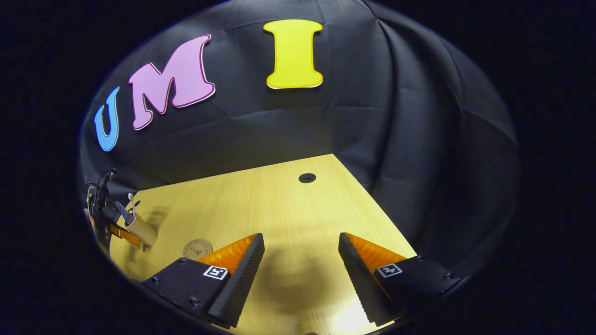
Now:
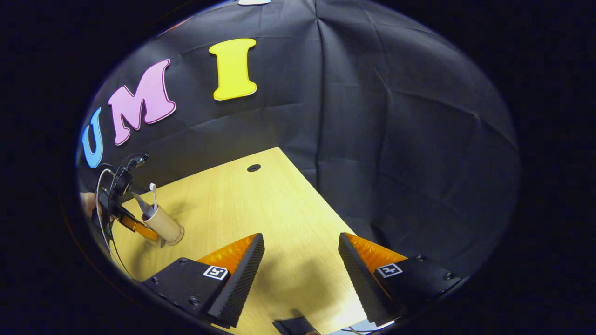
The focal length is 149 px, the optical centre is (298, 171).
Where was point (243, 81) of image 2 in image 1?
[307, 69]
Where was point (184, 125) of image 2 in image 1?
[224, 114]
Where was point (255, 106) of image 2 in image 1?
[317, 103]
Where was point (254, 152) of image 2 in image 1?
[307, 156]
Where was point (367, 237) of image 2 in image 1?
hidden
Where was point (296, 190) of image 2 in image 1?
[369, 219]
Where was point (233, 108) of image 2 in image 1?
[289, 101]
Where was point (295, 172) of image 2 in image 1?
[363, 192]
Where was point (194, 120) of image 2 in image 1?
[238, 110]
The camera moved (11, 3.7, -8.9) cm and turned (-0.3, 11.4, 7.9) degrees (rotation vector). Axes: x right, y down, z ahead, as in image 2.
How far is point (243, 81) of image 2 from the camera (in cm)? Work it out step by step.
In image 1: (307, 69)
Lens distortion: too large to triangulate
Depth by eye: about 43.2 cm
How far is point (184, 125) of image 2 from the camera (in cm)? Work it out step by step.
In image 1: (224, 114)
Lens distortion: too large to triangulate
Depth by eye: about 42.9 cm
